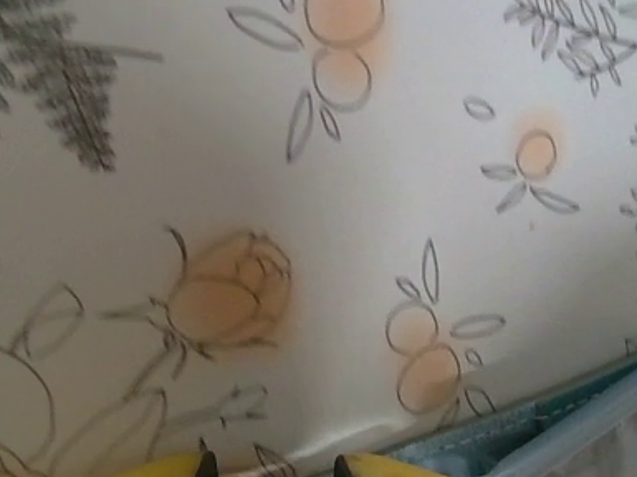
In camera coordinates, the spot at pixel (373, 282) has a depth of 10cm.
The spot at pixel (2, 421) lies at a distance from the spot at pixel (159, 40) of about 5cm.
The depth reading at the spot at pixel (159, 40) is 8cm.
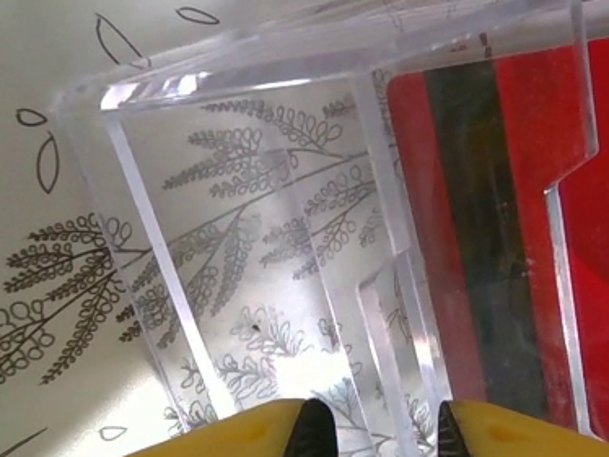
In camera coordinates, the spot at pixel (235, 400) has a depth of 12cm.
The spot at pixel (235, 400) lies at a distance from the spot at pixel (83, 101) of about 6cm.
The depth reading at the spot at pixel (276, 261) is 12cm.
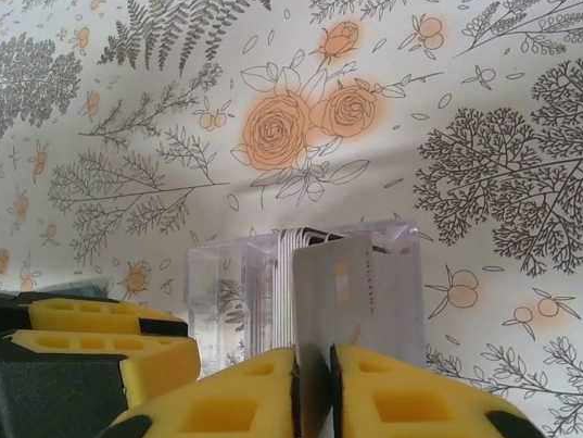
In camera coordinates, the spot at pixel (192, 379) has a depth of 17cm.
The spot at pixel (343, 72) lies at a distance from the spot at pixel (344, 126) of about 3cm.
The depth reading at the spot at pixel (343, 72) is 21cm.
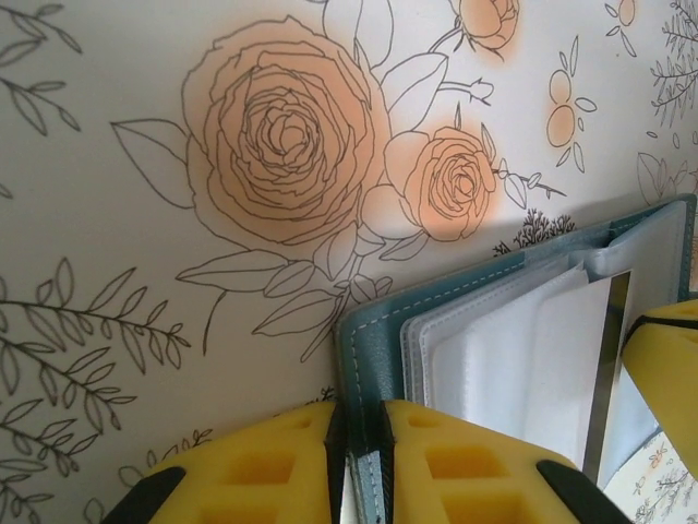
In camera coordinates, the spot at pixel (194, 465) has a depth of 6cm.
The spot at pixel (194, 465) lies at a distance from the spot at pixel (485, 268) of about 8cm.
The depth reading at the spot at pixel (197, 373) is 8cm.
